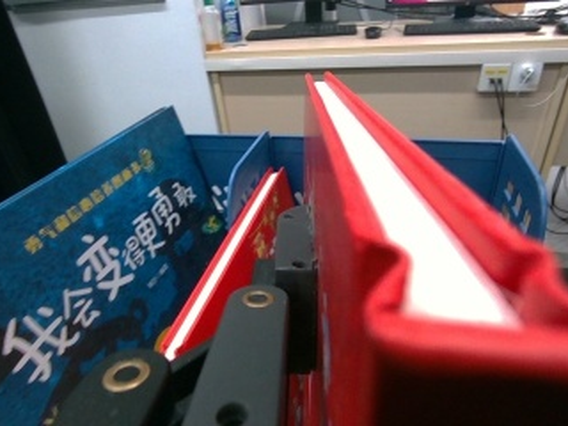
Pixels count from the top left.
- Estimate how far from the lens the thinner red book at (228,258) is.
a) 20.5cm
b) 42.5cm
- a
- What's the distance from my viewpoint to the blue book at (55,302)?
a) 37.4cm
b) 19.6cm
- b
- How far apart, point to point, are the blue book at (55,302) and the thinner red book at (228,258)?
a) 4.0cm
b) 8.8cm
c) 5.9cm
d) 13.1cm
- b
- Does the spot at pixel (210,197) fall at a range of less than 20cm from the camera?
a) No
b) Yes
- a
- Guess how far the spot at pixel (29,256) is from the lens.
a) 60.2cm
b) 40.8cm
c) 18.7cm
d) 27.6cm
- c
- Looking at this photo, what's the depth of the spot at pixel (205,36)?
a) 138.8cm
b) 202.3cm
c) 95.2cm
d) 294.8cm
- a
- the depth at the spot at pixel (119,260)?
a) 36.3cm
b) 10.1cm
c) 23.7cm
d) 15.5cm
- c
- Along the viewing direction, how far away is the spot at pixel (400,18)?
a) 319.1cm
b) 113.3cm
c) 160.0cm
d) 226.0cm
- c
